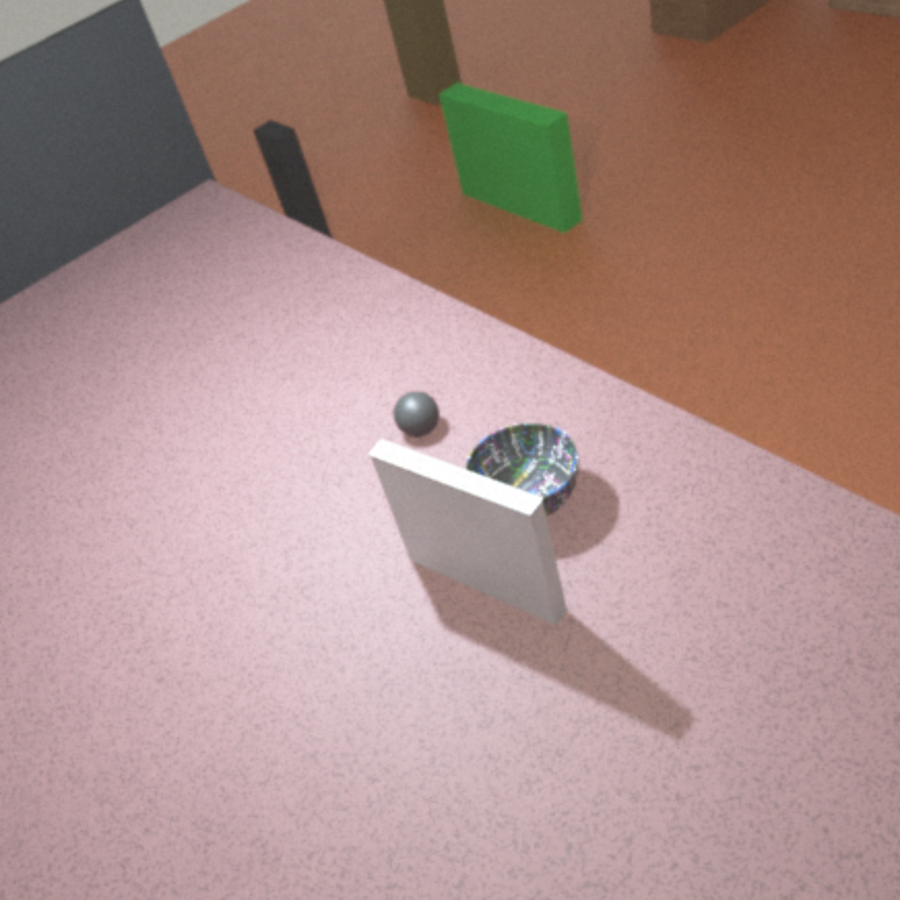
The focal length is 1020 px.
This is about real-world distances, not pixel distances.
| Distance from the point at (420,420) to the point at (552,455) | 17.2 centimetres |
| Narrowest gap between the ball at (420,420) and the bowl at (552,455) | 10.7 centimetres |
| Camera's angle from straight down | 48° |
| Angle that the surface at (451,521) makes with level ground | 90° |
